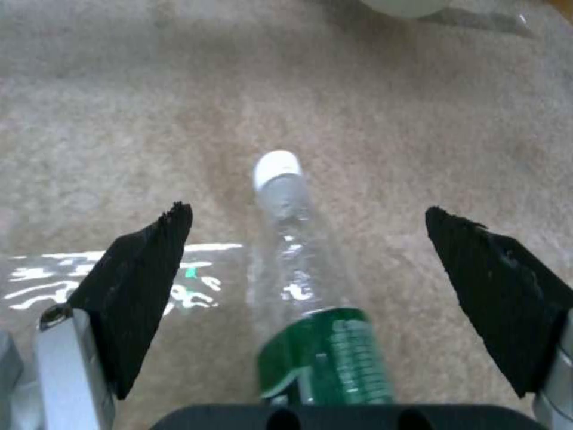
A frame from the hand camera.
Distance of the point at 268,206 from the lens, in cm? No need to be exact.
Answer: 17 centimetres
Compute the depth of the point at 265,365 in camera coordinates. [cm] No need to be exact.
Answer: 13 centimetres
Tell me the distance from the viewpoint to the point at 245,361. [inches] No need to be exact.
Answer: 7 inches
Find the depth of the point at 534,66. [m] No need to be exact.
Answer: 0.42 metres
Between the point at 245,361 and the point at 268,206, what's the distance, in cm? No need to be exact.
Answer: 7 centimetres
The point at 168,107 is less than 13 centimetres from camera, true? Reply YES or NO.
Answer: NO
